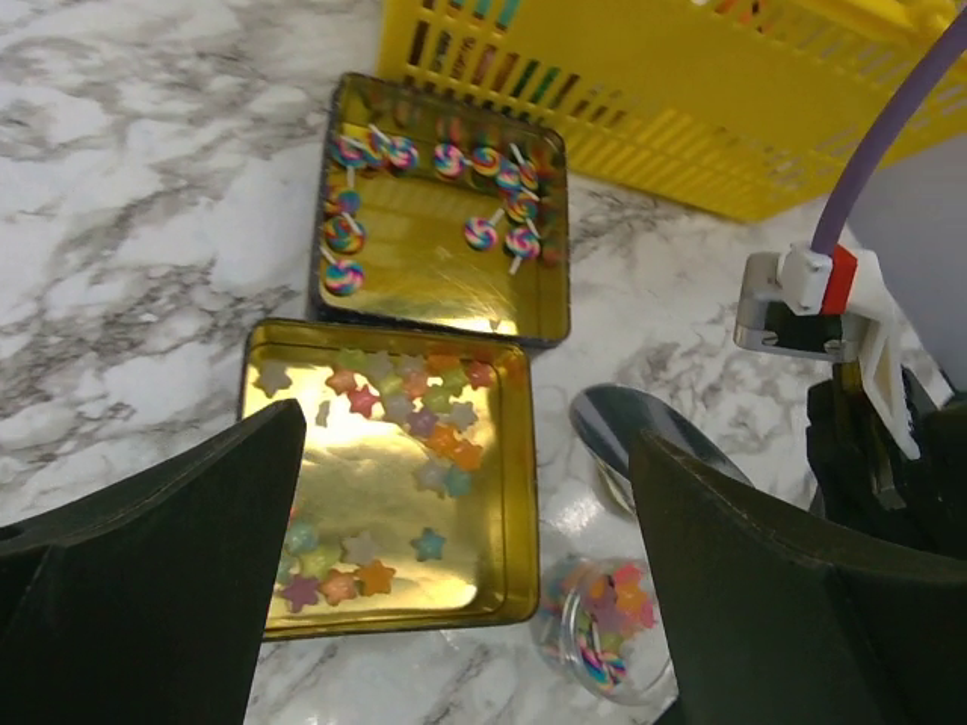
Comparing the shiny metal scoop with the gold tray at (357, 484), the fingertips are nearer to the shiny metal scoop.
